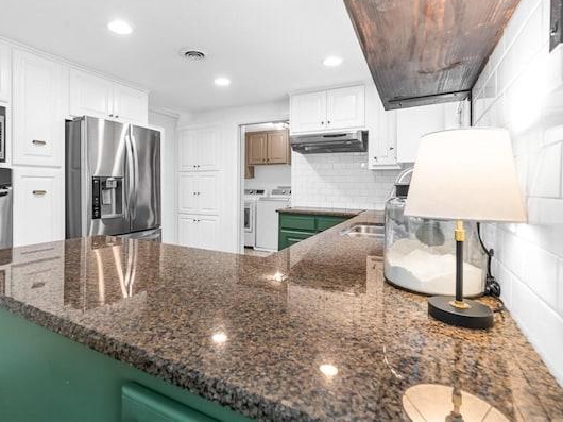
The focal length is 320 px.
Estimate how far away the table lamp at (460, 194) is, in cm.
57.2
